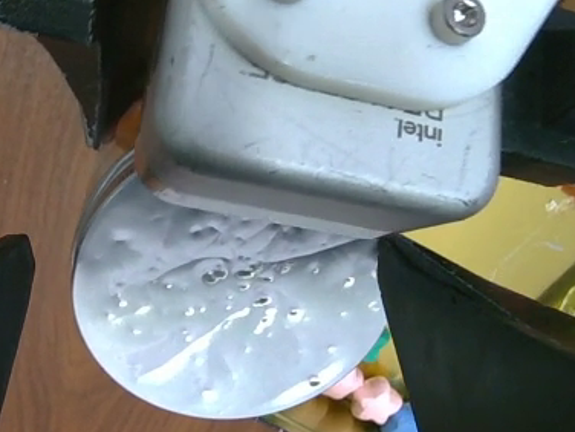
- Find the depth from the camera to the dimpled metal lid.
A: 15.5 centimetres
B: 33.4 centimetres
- A: 15.5 centimetres
